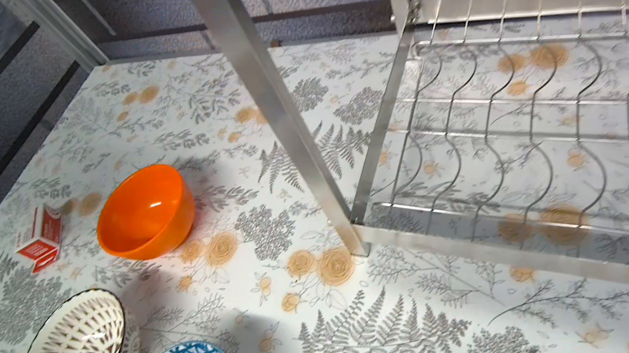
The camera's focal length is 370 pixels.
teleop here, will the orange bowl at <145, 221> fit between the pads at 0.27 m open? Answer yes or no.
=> Yes
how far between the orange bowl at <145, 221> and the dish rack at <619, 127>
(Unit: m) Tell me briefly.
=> Around 0.539 m, point to point.
